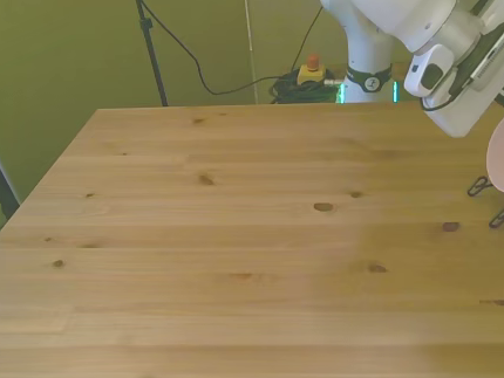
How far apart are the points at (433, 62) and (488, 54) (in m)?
0.081
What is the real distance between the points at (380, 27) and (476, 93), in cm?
15.4
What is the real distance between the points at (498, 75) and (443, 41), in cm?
9.7
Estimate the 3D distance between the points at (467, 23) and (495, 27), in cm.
5.0
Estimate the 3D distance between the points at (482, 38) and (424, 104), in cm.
11.0
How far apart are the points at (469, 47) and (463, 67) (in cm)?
3.2
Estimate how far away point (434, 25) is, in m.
0.569
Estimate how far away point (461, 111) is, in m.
0.614
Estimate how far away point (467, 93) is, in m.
0.610
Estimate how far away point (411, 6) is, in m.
0.563
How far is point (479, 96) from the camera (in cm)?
61.1
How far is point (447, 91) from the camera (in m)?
0.608
